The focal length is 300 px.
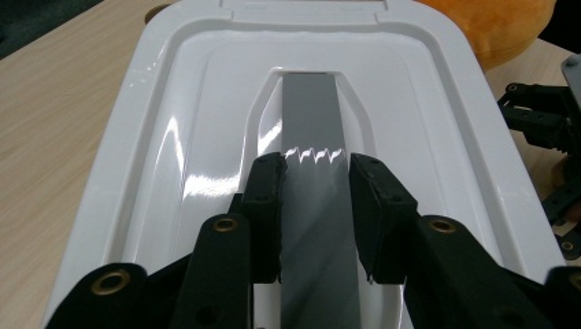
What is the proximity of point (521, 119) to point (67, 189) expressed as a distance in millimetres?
369

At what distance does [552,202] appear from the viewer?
197mm

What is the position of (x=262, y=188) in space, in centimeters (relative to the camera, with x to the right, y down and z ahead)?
(-0.8, 0.7, 8.2)

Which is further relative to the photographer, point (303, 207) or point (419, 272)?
point (303, 207)

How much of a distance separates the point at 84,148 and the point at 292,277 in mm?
271

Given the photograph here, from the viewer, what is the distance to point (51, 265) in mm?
225

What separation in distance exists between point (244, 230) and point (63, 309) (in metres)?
0.034

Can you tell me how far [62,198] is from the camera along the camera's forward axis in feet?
0.820

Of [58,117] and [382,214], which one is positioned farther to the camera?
[58,117]

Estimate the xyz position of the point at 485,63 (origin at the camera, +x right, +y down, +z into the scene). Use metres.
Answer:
(0.178, -0.092, 0.269)

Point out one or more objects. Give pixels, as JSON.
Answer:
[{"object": "white lid", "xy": [171, 137]}]

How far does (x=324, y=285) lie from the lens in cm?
8.6

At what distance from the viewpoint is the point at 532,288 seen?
61mm

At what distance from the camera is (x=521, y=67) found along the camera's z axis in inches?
12.96

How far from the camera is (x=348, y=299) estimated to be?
84mm

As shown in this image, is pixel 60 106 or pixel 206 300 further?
pixel 60 106

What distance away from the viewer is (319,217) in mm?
96
